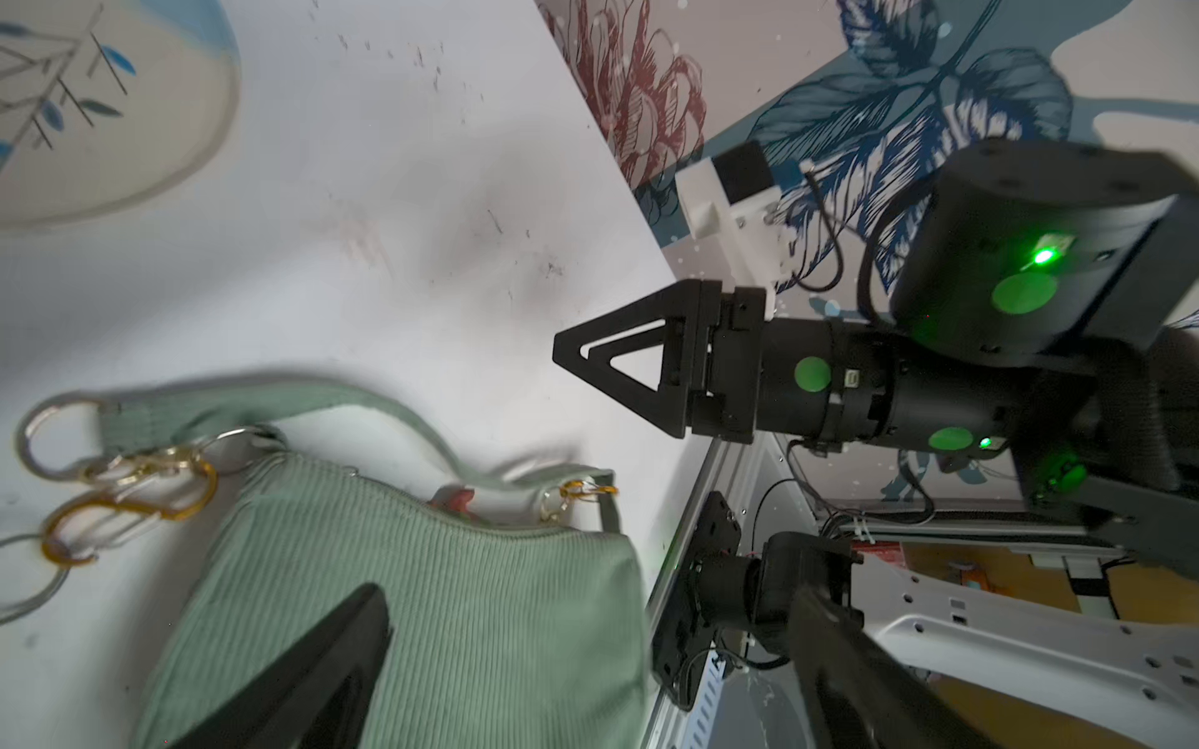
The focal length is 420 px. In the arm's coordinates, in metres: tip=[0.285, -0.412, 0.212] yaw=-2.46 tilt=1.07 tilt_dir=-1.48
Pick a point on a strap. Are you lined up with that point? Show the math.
Strap: pixel (152, 419)
Going straight down, the gripper lands at: (332, 562)
Offset right in the image: about -0.084 m
Offset up in the image: about 0.059 m
Image right, in the arm's axes = (cos(yaw), sin(yaw)) = (cos(-2.46), sin(-2.46)) = (-0.777, -0.630)
Image up, in the arm's axes = (-sin(yaw), cos(yaw)) = (0.630, -0.777)
Move = offset right * image right + offset up * image up = -0.084 * (-0.777, -0.630) + 0.059 * (0.630, -0.777) = (0.102, 0.007) m
Target = tip + move = (0.285, -0.412) + (0.102, 0.007) = (0.387, -0.405) m
Length of the move = sqrt(0.102^2 + 0.007^2) = 0.102 m
Lined up (within 0.02 m)? 0.102 >= 0.02, so no
